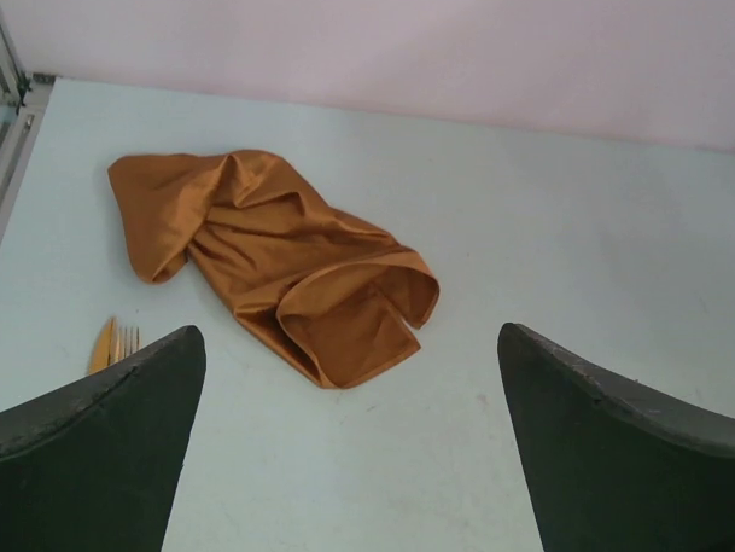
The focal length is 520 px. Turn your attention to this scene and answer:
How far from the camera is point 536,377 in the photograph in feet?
0.390

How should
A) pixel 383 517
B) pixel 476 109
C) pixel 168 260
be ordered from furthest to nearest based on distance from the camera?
pixel 476 109, pixel 168 260, pixel 383 517

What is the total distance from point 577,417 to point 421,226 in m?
0.574

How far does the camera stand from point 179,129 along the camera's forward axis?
2.153ft

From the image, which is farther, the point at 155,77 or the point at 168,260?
the point at 155,77

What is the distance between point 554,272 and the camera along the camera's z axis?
0.674m

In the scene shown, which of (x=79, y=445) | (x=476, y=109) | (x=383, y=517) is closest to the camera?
(x=79, y=445)

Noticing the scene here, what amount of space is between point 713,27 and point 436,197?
1.473ft

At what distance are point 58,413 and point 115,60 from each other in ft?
2.307

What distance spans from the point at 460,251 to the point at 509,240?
0.253 ft

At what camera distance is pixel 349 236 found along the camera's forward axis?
0.613m

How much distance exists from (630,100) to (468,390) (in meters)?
0.554

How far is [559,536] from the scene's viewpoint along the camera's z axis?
107 millimetres

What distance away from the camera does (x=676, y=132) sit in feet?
2.873

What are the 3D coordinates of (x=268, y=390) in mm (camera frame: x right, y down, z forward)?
(-97, 112, 505)

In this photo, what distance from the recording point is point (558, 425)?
10.7 cm

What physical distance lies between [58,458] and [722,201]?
99.6 centimetres

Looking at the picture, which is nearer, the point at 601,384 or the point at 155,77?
the point at 601,384

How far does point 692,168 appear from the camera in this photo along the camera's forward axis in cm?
87.5

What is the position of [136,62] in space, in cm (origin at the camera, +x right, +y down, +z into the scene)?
(-30.0, -27.7, 65.9)

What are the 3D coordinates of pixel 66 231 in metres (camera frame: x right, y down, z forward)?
(-0.323, -0.048, 0.544)

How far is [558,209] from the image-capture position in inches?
29.15

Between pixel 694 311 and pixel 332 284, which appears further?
pixel 694 311
